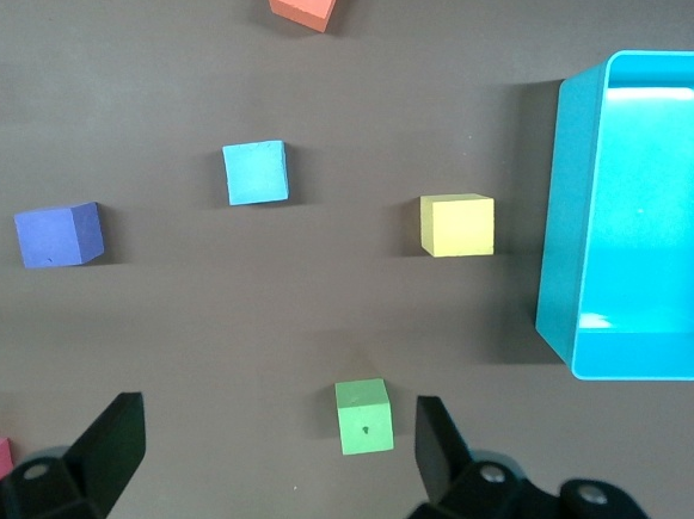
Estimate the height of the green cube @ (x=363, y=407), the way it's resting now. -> ~56 millimetres.
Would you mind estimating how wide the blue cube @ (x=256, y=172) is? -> ~61 millimetres.
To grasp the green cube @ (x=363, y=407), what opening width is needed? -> ~59 millimetres.
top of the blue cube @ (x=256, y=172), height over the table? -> ~61 millimetres.
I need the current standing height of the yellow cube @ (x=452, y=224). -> ~61 millimetres.
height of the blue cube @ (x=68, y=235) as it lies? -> ~64 millimetres.
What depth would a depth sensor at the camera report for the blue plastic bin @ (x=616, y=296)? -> ~564 millimetres.
